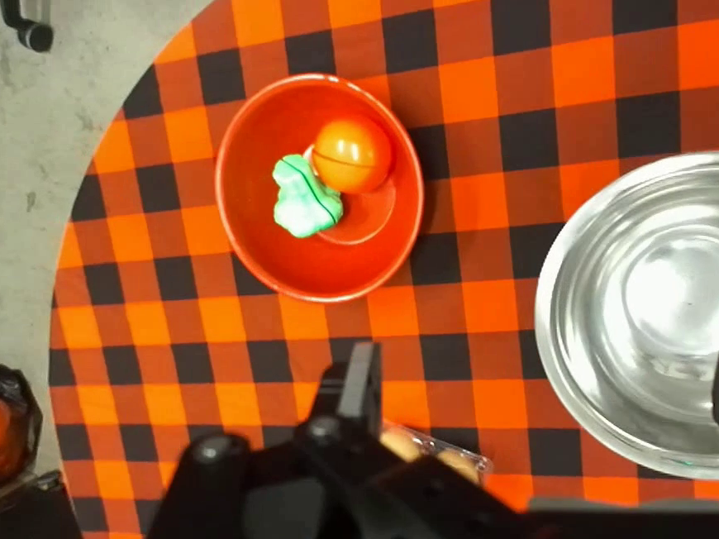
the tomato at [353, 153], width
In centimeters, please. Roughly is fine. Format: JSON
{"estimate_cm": 6}
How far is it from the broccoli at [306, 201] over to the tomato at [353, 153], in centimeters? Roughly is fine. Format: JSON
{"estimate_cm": 5}
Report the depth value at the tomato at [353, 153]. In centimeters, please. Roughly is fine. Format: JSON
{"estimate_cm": 43}
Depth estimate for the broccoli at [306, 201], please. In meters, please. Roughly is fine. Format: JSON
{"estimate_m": 0.45}
